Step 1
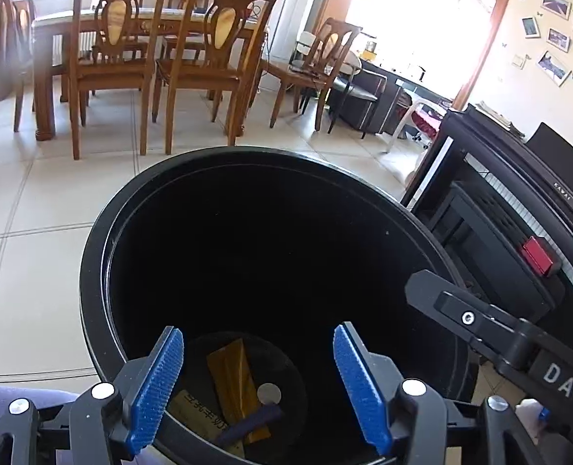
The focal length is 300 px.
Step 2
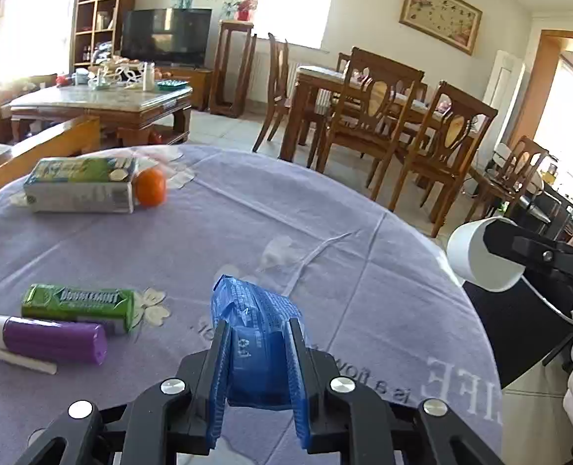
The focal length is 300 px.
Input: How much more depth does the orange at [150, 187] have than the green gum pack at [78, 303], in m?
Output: 0.12 m
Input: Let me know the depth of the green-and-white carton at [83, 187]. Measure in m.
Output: 0.23 m
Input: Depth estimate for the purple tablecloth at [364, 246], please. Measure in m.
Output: 0.30 m
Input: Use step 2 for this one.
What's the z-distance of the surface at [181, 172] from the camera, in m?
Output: 0.34 m
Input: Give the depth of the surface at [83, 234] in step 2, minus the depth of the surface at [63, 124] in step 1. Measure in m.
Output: -1.28 m
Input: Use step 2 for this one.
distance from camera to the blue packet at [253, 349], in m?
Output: 0.11 m
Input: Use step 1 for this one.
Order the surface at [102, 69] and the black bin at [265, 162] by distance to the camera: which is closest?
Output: the black bin at [265, 162]
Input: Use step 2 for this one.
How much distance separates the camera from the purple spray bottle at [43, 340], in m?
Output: 0.12 m
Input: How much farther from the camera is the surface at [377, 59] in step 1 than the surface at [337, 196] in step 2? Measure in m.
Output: 2.18 m
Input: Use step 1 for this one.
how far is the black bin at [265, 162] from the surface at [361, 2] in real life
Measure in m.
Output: 3.84 m
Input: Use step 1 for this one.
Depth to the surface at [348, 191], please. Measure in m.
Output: 0.30 m
